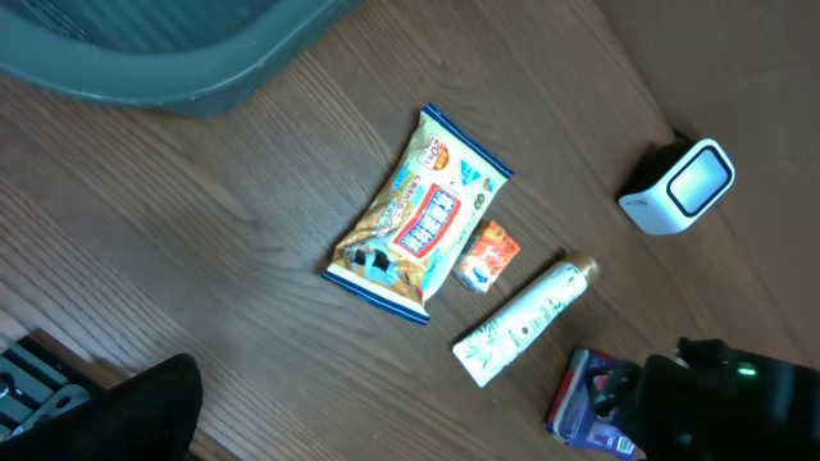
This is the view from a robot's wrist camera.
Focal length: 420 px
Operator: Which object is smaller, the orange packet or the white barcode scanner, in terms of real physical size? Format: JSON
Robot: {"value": "orange packet"}
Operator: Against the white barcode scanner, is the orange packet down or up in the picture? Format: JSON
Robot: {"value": "down"}
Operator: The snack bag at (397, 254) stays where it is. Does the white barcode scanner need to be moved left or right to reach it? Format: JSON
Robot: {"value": "left"}
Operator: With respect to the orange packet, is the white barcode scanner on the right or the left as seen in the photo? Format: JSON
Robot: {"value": "right"}
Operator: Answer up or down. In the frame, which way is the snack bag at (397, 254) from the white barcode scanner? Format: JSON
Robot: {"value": "down"}
